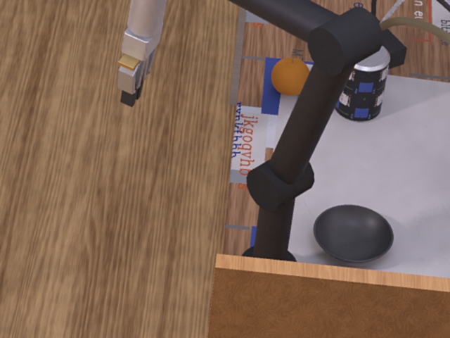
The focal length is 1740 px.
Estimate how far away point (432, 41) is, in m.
2.848
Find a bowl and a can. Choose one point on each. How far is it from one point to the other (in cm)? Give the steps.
Bowl: at (353, 234), depth ~ 249.7 cm
Can: at (365, 89), depth ~ 263.4 cm
Gap across the image ~ 21.6 cm
Depth gap = 263.4 - 249.7 = 13.7 cm
Straight-line distance = sqrt(gap across the image**2 + depth gap**2) = sqrt(21.6**2 + 13.7**2) = 25.6 cm
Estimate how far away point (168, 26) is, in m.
4.047
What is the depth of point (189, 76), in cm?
392.0
